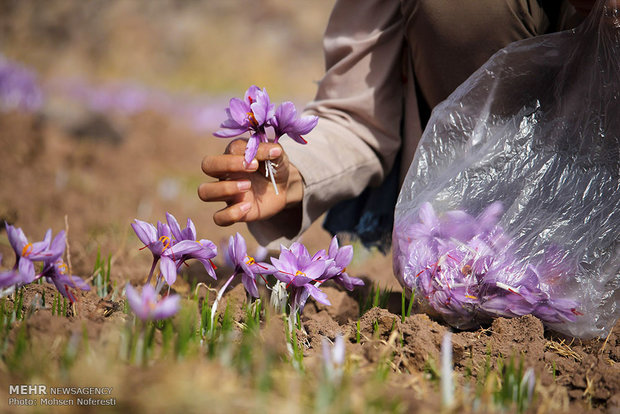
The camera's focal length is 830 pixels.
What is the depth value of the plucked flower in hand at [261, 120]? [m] Close to 0.739 m.
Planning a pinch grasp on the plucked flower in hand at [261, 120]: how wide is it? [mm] 75 mm wide.
